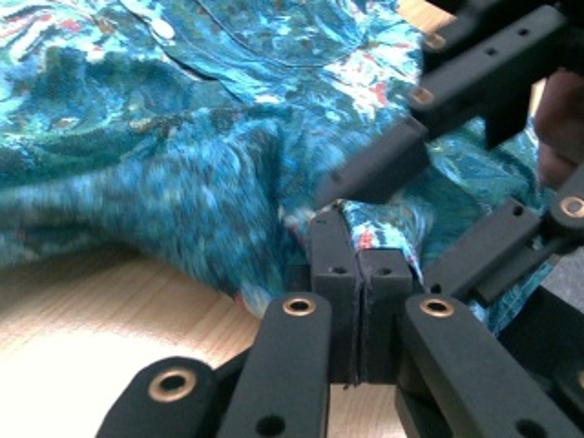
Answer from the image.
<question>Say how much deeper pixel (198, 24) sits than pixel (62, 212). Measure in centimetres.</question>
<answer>9.6</answer>
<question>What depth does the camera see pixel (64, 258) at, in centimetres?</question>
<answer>14.2</answer>
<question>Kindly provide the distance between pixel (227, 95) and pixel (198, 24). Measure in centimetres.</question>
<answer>6.6</answer>
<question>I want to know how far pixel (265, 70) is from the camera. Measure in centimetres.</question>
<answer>22.7</answer>
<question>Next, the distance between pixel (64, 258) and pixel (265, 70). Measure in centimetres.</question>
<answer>14.6</answer>
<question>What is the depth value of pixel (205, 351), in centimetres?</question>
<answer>13.1</answer>
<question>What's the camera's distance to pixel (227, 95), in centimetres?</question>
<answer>20.0</answer>
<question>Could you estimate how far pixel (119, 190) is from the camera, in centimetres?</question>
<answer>14.0</answer>
